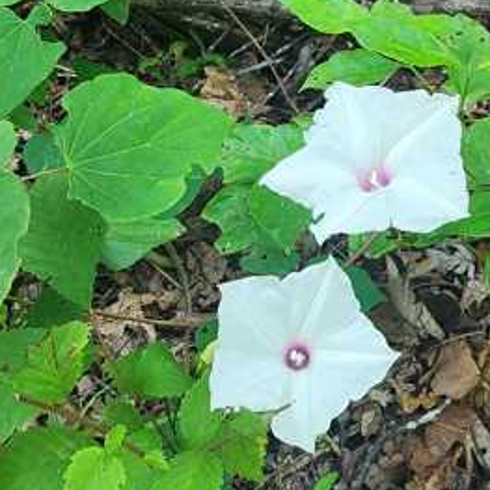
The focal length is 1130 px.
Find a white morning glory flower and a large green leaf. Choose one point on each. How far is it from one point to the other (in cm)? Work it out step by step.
White morning glory flower: at (379, 163), depth ≈ 39.3 cm
Large green leaf: at (135, 144), depth ≈ 43.5 cm
Gap in the image plane ≈ 9.2 cm
Depth gap = 43.5 − 39.3 = 4.2 cm
Distance = √(gap in the image plane² + depth gap²) = √(9.2² + 4.2²) = 10.1 cm
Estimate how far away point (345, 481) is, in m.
0.524
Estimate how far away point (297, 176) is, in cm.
38.3
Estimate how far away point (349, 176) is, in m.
0.389
